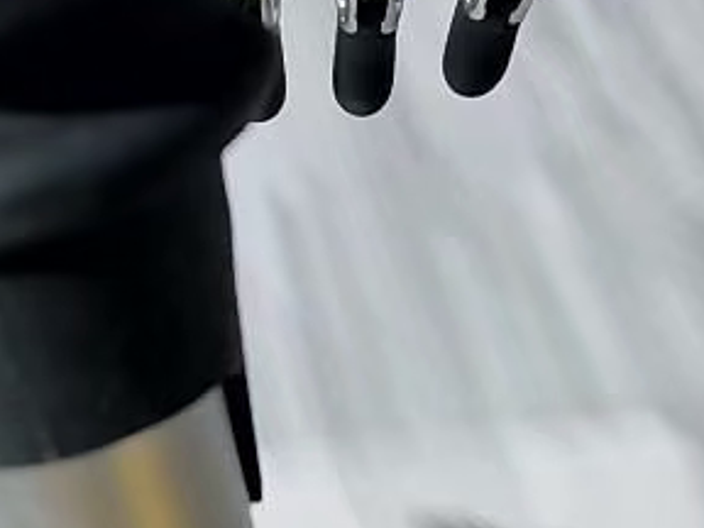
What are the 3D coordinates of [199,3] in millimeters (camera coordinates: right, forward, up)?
(-11, 53, 19)

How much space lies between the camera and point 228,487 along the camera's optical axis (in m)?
0.076

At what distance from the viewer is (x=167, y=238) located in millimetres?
59

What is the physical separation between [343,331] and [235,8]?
790mm

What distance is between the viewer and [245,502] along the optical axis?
8.1 cm

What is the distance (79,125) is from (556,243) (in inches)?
25.02

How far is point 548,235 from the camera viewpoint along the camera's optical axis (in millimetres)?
659

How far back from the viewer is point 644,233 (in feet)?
1.965

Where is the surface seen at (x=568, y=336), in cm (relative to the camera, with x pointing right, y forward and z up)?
(18.4, 64.6, -6.2)

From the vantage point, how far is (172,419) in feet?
0.222

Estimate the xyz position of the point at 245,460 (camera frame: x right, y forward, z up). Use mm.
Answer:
(-12, 82, -22)

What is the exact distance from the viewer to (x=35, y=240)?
0.174 ft

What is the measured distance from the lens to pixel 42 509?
65mm

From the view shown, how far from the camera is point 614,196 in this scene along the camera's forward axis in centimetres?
61.5
